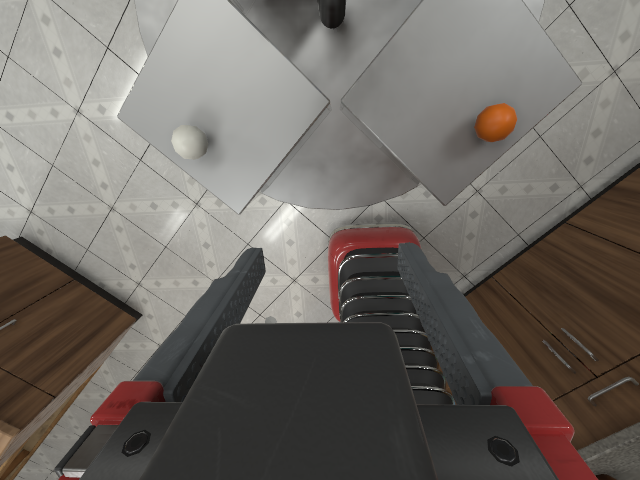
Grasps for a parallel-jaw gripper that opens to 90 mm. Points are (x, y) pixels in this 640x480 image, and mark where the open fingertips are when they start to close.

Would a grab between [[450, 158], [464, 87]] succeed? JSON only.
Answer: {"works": false, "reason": "slips"}

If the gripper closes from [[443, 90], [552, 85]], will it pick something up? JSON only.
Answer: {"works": false, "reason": "slips"}

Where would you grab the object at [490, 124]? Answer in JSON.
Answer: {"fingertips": [[481, 157], [494, 85]]}

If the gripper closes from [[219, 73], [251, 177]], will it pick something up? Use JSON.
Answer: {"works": false, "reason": "misses"}

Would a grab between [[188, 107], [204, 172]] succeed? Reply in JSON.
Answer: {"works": true}

